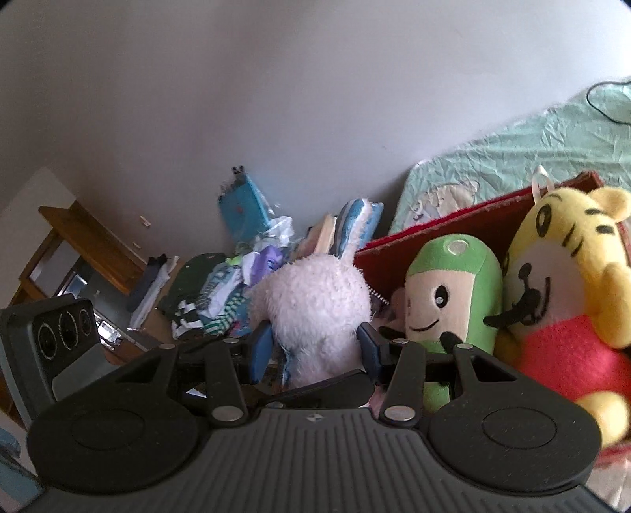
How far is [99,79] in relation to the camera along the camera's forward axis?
74.8 centimetres

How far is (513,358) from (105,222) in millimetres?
2579

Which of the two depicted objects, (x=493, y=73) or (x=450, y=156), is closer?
(x=493, y=73)

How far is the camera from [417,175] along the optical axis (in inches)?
23.17

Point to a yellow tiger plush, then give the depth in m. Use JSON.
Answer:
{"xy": [564, 276], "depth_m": 0.114}

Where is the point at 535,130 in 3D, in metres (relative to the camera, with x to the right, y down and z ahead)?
(0.390, -0.222, 0.379)

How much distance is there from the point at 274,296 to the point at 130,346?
411.1cm

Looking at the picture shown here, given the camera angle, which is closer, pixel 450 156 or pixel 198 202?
pixel 450 156

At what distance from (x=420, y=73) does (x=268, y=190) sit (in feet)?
1.894

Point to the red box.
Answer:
(434, 233)

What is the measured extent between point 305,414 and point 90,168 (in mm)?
1953

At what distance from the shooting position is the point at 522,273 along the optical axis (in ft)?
0.487

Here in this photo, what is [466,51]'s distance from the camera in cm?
38.4

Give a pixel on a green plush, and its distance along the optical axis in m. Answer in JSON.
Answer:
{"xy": [454, 292], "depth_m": 0.168}

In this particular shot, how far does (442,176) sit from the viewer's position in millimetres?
518

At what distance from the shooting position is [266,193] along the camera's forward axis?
2.996 feet

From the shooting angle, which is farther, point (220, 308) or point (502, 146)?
point (220, 308)

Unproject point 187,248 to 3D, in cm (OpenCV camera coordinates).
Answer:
(-69.8, -4.3, 150.6)

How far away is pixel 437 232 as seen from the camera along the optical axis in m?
0.246

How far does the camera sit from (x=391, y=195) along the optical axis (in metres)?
0.725
